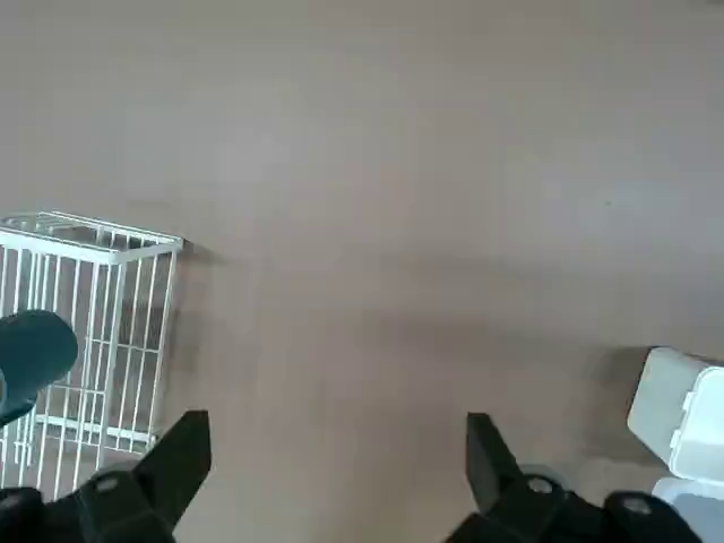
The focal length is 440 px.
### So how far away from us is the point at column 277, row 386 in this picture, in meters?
About 0.633m.

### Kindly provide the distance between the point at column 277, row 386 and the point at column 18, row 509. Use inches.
About 21.9in.

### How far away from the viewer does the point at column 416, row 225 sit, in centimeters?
About 59.9cm.

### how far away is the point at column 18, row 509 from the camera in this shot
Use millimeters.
About 91mm.

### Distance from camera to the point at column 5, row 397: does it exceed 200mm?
Yes.

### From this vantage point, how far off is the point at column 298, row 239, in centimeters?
About 59.9cm.

